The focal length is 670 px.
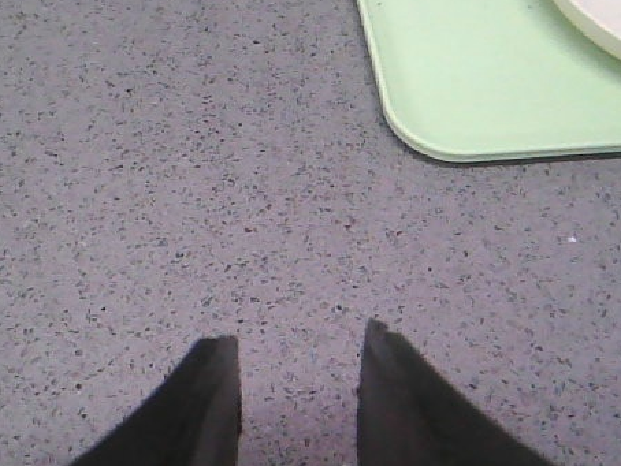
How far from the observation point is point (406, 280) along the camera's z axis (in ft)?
0.94

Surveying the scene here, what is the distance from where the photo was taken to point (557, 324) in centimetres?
28.0

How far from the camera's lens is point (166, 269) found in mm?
281

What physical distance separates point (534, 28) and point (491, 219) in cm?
13.3

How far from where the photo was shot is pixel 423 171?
12.49 inches

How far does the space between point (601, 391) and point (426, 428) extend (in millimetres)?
211

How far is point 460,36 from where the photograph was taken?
36.6 cm

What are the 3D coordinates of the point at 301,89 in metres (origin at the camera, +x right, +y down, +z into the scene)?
(-0.005, -0.073, 0.340)

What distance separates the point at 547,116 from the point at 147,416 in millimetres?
298

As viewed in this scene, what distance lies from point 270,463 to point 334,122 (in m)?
0.17

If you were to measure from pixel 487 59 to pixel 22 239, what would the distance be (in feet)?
0.81

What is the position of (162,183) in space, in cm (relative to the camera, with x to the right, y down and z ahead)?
(-6.8, -2.2, 30.4)

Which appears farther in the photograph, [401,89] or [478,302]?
[401,89]

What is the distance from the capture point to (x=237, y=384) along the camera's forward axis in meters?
0.12

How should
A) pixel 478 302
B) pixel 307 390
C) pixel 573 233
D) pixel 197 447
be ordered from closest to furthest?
pixel 197 447 < pixel 307 390 < pixel 478 302 < pixel 573 233

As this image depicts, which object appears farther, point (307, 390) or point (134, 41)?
point (134, 41)

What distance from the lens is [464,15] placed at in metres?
0.38

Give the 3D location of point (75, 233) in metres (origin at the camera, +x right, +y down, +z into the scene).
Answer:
(-0.101, 0.000, 0.288)

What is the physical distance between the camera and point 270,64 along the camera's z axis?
0.35 meters

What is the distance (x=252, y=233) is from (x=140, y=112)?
0.288 ft

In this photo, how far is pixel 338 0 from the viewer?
377 millimetres

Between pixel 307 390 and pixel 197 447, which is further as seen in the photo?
pixel 307 390

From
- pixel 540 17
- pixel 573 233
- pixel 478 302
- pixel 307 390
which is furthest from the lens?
pixel 540 17
